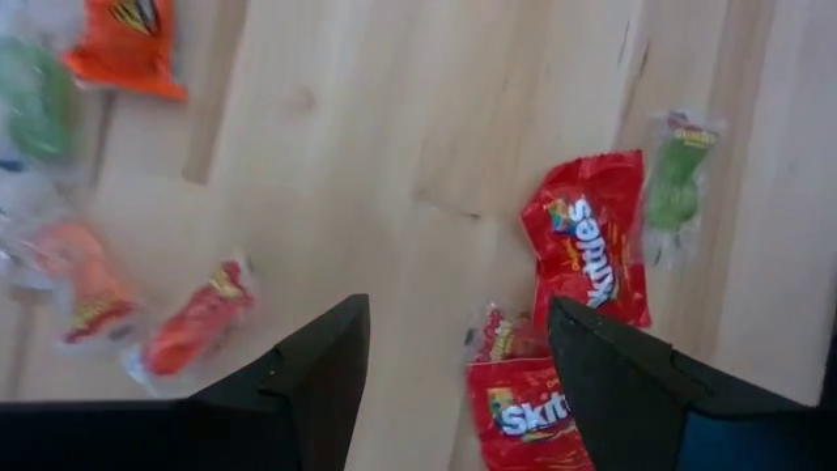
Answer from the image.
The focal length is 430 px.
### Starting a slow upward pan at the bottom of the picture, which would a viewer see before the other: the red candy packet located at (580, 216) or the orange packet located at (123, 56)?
the red candy packet

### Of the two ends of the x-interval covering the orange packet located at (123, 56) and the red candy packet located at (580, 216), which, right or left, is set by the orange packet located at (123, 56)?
left

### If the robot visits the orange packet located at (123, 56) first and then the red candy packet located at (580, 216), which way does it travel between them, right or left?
right

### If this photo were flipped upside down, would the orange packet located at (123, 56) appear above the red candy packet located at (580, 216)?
no

